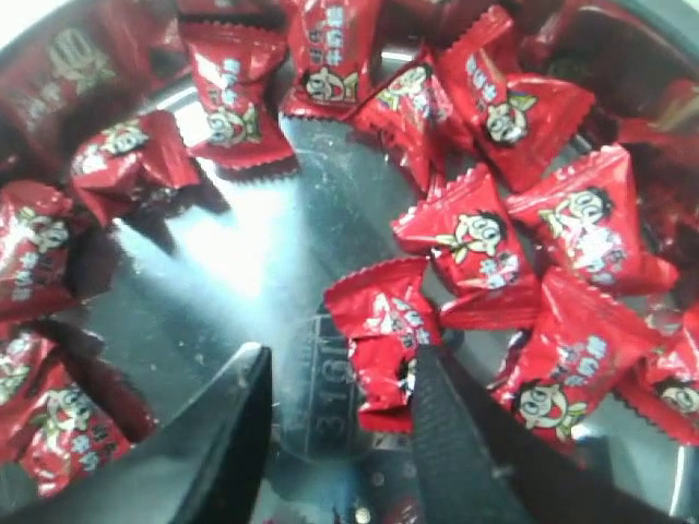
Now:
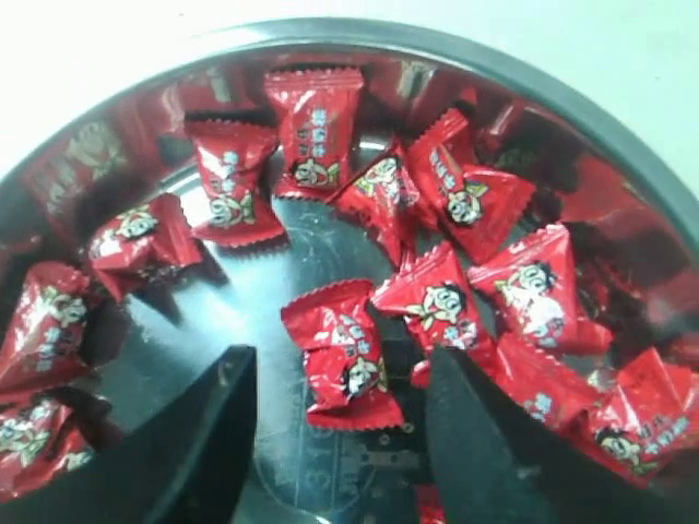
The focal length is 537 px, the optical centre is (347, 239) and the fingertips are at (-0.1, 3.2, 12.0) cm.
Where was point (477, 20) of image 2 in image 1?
out of view
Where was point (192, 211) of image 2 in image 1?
[189, 129]
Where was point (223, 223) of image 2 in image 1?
[223, 141]
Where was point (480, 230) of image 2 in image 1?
[523, 151]
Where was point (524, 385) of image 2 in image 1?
[574, 327]
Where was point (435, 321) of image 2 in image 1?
[469, 253]
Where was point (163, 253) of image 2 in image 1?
[154, 173]
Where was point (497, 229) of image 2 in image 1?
[544, 150]
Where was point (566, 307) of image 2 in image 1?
[626, 238]
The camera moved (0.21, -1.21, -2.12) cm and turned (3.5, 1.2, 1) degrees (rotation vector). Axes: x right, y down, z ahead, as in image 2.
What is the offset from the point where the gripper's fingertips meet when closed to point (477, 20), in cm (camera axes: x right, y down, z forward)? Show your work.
In image 1: out of view, so can't triangulate
Depth: about 18.7 cm
Right of the camera = (x - centre x) * depth / focal length = (477 - 347) * 18.7 / 537 = 4.5 cm
Down from the camera = (y - centre y) * depth / focal length = (20 - 239) * 18.7 / 537 = -7.6 cm
From the fingertips = (right, down, depth) - fingertips = (4.5, -7.6, 18.7) - (-0.1, 3.2, 12.0) = (4.6, -10.8, 6.7) cm
Between the fingers? no
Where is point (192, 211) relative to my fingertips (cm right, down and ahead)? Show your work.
In image 1: (189, 129)
Lens distortion: small
Without the rotation = (189, 129) rotated by (-3.5, -1.2, -1) degrees = (177, 165)
Disparity in y = 165 - 211 = -46 px
Pixels from centre = 165 - 239 = -74 px
Depth = (focal length * move down - pixels from centre * move ahead) / disparity = (537 * (-1.21) - (-74) * (-2.12)) / (-46) = (-649.77 - 156.88) / (-46) = -806.65 / (-46) = 17.5 cm
Right of the camera = (x - centre x) * depth / focal length = (192 - 347) * 17.5 / 537 = -5.1 cm
Down from the camera = (y - centre y) * depth / focal length = (211 - 239) * 17.5 / 537 = -0.9 cm
From the fingertips = (right, down, depth) - fingertips = (-5.1, -0.9, 17.5) - (-0.1, 3.2, 12.0) = (-5.0, -4.1, 5.5) cm
Between the fingers? no
